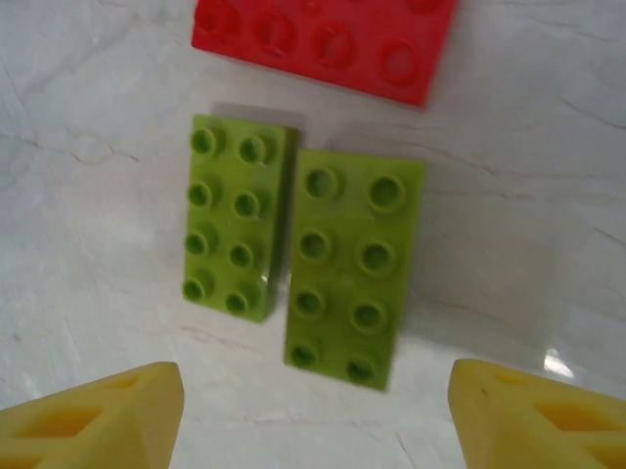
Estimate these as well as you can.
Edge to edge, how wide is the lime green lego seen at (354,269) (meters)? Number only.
0.031

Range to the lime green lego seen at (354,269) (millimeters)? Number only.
100

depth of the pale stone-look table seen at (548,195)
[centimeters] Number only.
9.9

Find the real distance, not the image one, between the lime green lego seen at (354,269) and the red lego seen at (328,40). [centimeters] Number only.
5.6

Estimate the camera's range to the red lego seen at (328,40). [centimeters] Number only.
8.9

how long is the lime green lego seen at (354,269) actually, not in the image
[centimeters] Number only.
6.2

